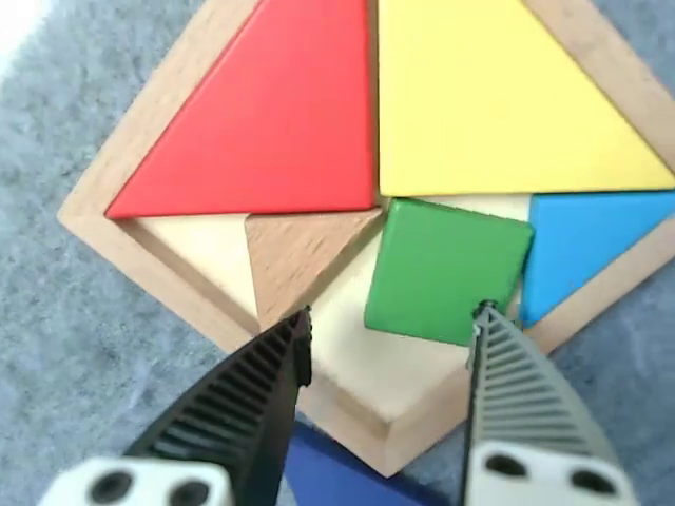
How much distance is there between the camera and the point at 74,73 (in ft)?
0.43

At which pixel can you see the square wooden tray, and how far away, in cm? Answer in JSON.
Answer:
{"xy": [90, 213], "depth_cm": 13.8}

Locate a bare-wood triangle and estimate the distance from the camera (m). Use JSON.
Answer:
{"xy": [301, 253], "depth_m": 0.137}

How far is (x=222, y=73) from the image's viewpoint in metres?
0.12

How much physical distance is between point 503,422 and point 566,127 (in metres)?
0.07

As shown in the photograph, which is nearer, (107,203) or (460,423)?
(107,203)

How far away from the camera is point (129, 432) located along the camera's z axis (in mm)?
171

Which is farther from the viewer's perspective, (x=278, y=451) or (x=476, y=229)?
(x=476, y=229)

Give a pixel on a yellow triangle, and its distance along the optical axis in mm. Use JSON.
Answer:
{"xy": [496, 94], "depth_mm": 118}

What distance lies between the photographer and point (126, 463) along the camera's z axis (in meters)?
0.07

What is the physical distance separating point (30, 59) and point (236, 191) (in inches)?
2.66

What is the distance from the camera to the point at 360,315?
14.9 centimetres

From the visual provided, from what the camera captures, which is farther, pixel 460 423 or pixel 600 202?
pixel 460 423

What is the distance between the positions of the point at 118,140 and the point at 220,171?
0.03 metres

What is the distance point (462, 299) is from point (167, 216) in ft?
0.30

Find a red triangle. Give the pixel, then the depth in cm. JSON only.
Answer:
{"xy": [274, 116], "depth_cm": 12.3}

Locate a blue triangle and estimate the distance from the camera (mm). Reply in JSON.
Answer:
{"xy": [584, 248], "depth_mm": 129}

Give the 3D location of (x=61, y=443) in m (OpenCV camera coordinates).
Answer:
(-0.101, 0.070, 0.176)

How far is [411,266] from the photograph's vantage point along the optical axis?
135 millimetres

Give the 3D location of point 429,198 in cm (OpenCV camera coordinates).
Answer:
(2.7, -1.6, 13.5)

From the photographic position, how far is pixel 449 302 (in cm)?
13.7

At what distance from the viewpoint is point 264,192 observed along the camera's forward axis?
13.0 centimetres
